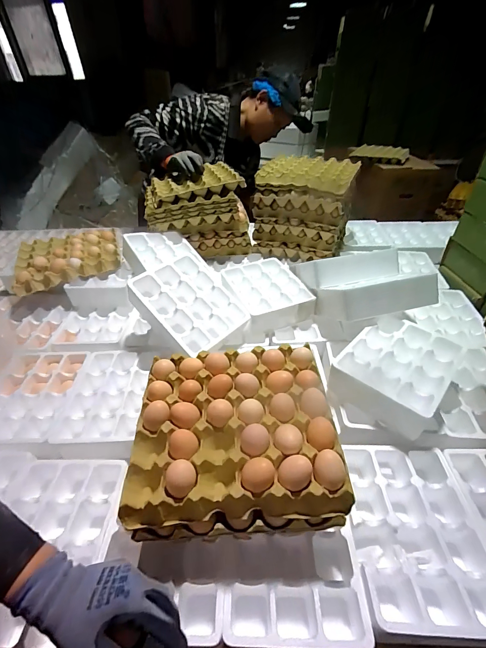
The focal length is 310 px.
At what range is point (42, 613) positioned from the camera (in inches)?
12.16

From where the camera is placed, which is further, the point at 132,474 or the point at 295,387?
the point at 295,387

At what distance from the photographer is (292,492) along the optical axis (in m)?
0.395

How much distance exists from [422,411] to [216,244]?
81.8 centimetres

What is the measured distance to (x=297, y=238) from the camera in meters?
1.031

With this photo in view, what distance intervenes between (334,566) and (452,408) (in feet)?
1.229

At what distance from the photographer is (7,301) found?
3.199 feet

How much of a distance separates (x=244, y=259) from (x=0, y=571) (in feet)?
3.192

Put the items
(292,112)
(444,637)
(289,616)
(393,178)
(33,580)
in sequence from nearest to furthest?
(33,580) → (444,637) → (289,616) → (292,112) → (393,178)

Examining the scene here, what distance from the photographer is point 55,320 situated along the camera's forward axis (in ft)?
2.913

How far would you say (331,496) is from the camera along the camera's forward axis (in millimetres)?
389

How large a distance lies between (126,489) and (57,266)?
0.737 metres

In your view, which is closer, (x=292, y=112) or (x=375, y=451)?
(x=375, y=451)

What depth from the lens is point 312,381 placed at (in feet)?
1.669

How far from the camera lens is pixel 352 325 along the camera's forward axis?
0.764 meters

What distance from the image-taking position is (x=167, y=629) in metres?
0.328

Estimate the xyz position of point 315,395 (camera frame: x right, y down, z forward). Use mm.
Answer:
(114, 112, 478)

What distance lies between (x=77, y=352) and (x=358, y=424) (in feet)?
2.216

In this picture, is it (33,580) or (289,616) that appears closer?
(33,580)

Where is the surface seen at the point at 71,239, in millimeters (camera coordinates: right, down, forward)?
(-563, -276, 1002)

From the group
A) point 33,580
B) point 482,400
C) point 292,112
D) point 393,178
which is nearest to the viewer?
point 33,580

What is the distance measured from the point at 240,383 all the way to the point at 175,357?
0.138 metres

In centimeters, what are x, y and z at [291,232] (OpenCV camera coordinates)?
(16.3, -30.8, 103.2)
